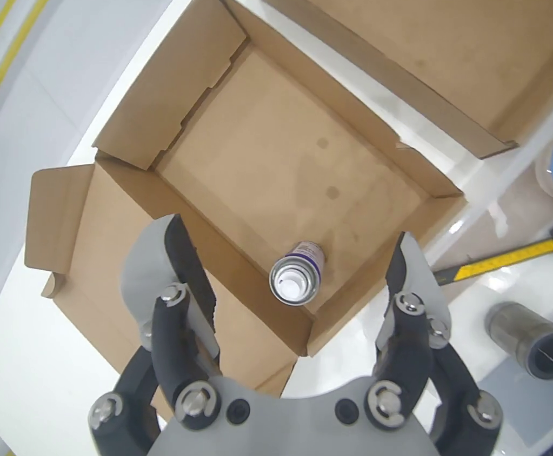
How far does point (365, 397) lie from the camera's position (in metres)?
0.060

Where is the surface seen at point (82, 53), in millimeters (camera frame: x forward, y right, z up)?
(1350, -1027, 920)

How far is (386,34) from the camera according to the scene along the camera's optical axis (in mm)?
268

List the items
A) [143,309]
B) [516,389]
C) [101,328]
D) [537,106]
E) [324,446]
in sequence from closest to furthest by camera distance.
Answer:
[324,446]
[143,309]
[537,106]
[516,389]
[101,328]

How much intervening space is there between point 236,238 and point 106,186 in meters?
0.157

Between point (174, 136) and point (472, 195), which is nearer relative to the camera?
point (472, 195)

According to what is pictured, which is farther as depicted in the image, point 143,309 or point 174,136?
point 174,136

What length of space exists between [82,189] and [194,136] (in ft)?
0.470

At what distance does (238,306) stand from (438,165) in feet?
0.859

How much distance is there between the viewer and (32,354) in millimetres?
439

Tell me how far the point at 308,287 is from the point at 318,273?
0.050 feet

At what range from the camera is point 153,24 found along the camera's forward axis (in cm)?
123.6

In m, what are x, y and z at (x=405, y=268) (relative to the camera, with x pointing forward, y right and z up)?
(0.103, 0.053, -0.017)

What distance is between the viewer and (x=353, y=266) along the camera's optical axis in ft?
0.977

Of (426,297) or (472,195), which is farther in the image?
(472,195)

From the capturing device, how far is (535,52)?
0.233 meters

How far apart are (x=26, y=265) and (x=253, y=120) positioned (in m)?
0.351

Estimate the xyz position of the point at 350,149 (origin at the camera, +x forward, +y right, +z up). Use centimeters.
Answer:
(28.8, 8.3, 8.9)

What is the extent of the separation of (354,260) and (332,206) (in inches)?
2.68

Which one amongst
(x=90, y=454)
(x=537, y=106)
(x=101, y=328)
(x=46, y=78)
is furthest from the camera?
(x=46, y=78)

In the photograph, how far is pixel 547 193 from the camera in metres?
0.235

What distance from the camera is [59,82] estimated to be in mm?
1399

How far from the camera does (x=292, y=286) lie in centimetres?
20.6
